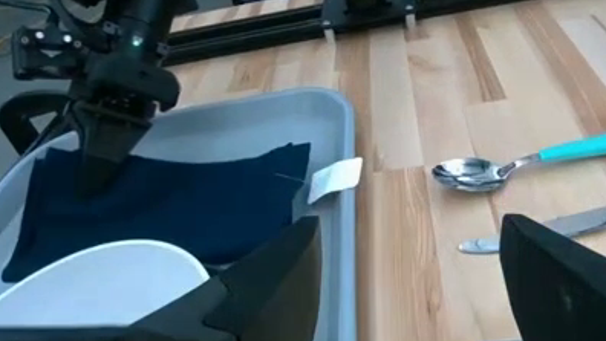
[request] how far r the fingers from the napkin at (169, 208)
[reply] 365 mm
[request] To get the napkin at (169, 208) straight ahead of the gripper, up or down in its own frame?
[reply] down
